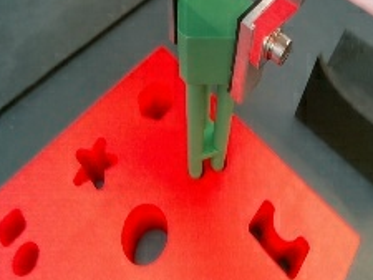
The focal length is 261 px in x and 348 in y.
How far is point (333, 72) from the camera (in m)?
0.323
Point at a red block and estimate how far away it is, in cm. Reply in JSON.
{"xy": [105, 234], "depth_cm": 19.4}
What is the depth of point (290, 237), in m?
0.192
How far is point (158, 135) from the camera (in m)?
0.233
